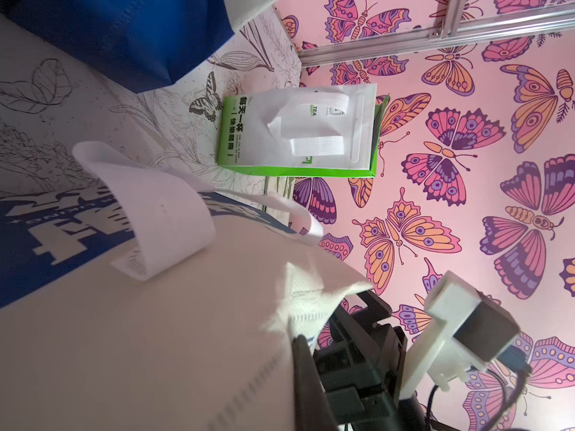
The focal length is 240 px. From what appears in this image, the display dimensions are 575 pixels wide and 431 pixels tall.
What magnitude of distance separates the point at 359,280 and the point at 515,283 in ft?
2.000

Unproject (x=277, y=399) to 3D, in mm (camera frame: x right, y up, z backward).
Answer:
(-3, -44, -62)

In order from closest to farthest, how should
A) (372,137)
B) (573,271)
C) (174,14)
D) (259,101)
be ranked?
(174,14) → (372,137) → (259,101) → (573,271)

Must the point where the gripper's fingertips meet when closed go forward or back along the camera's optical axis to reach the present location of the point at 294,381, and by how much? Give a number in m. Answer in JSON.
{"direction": "back", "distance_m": 0.026}

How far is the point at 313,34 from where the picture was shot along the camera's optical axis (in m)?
0.655

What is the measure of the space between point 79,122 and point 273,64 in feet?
1.510

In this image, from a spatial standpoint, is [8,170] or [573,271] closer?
[8,170]

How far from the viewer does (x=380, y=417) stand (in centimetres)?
16.3

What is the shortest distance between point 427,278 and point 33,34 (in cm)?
75.1

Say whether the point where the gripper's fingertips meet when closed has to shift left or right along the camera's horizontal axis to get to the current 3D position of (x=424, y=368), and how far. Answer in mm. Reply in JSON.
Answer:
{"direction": "right", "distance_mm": 101}

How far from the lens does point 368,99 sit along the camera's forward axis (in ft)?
1.126

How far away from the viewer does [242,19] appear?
165 millimetres

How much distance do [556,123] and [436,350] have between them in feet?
2.124

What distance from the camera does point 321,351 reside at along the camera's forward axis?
0.190 m

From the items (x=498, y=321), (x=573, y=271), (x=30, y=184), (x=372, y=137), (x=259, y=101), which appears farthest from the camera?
(x=573, y=271)

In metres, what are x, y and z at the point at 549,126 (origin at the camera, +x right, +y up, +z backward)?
(0.571, 0.181, -0.513)

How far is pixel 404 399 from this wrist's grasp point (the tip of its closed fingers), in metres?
0.158

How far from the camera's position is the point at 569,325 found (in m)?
0.482

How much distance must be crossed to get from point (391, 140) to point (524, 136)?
0.278 m

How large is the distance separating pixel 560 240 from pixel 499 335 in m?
0.557

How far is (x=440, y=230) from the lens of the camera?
58.8 centimetres

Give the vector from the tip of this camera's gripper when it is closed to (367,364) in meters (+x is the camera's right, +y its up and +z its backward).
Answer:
(0.052, -0.045, -0.068)

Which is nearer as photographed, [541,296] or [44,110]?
[44,110]

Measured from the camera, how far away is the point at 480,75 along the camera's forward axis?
57.1 centimetres

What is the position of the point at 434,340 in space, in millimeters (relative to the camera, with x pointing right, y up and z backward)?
(104, -83, -170)

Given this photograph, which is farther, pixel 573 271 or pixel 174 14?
pixel 573 271

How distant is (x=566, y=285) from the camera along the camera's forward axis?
48.7cm
